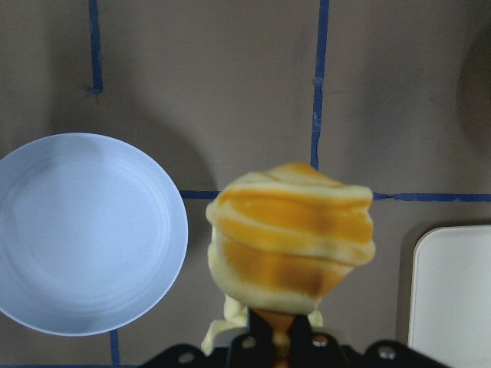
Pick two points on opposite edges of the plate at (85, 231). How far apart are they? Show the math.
Real size ≈ 21.7 cm
Edge pixels: (93, 134), (93, 334)
Size in the image = 334 - 134 = 200 px
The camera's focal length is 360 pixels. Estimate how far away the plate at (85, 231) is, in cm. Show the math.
Distance = focal length × real size / size in the image = 360 × 21.7 / 200 = 39.1 cm
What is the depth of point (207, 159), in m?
0.41
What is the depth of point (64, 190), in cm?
41.4
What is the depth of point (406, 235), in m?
0.44
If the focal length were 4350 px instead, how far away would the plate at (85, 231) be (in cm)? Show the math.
Distance = focal length × real size / size in the image = 4350 × 21.7 / 200 = 472.0 cm
